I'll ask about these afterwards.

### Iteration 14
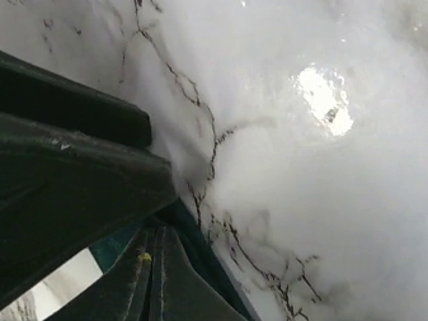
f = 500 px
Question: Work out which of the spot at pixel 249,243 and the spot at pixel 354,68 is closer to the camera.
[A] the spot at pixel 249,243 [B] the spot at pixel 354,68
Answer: B


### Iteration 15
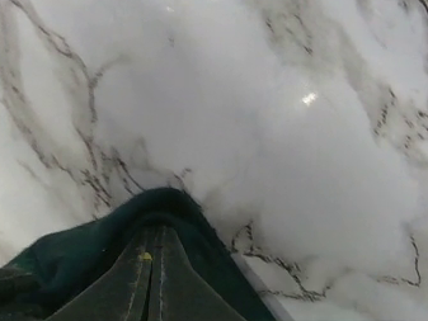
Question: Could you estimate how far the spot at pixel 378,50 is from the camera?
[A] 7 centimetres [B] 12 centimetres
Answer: B

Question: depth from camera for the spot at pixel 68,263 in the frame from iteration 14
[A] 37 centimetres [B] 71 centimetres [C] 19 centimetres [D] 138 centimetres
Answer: C

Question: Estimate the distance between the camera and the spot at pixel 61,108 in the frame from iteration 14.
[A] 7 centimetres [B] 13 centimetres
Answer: B

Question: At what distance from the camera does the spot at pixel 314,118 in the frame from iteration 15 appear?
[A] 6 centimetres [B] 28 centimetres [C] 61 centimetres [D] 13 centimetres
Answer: D

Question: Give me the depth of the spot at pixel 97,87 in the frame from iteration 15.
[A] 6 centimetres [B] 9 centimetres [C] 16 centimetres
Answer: C

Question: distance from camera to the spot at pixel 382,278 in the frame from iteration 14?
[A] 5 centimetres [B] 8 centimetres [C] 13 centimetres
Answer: C

